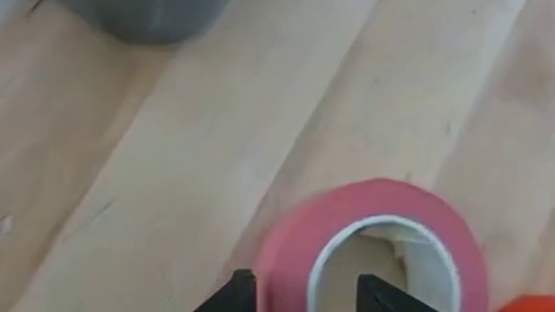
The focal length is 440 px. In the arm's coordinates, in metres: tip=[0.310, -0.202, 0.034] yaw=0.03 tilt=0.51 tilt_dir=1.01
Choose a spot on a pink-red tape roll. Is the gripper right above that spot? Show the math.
Pink-red tape roll: pixel (296, 282)
Spot straight below the gripper: (297, 290)
Error right in the picture ≈ 0.000 m
Error up in the picture ≈ 0.002 m
Picture right, in the arm's axes = (cos(yaw), sin(yaw)) = (cos(0.03), sin(0.03)) = (1.000, 0.030)
Picture up, in the arm's axes = (-sin(yaw), cos(yaw)) = (-0.030, 1.000)
Move = error right * picture right + error up * picture up = 0.000 * (1.000, 0.030) + 0.002 * (-0.030, 1.000) = (0.000, 0.002) m
Target = tip + move = (0.310, -0.202) + (0.000, 0.002) = (0.310, -0.200) m
Length of the move = sqrt(0.000^2 + 0.002^2) = 0.002 m
Lined up (within 0.02 m)? 0.002 < 0.02, so yes
